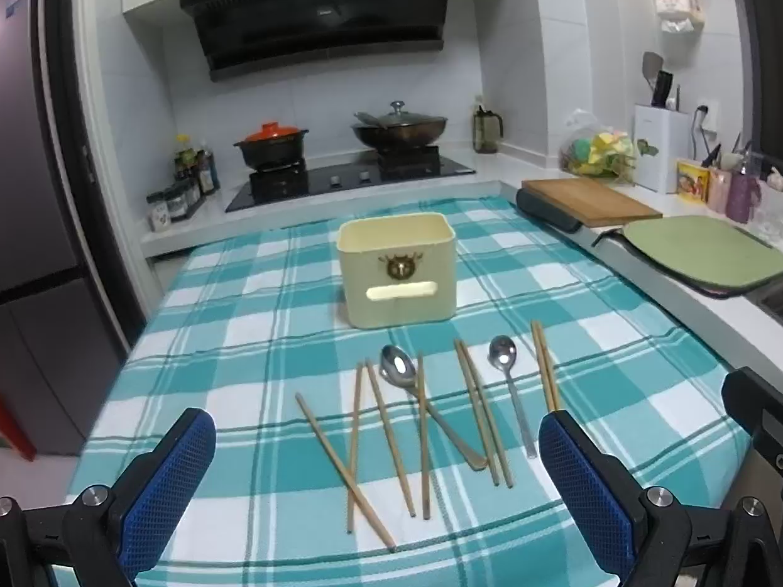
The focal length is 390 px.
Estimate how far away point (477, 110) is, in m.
1.326
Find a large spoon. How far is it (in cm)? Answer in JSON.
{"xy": [396, 364], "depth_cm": 45.0}
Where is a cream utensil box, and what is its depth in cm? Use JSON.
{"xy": [396, 262], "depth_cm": 49.9}
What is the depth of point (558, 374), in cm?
42.2
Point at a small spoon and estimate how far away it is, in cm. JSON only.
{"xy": [501, 347], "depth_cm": 45.0}
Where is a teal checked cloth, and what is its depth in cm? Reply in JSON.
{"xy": [260, 582], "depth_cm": 24.2}
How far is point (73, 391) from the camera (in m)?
1.042
